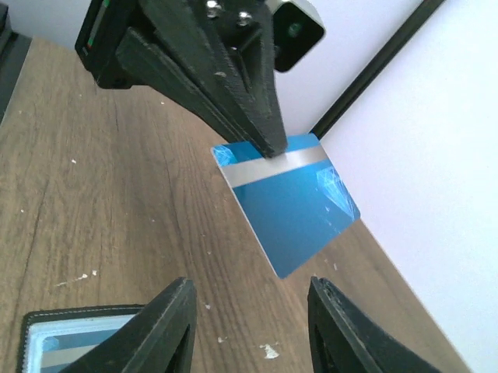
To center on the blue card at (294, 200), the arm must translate right.
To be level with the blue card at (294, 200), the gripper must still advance 1.8 in.
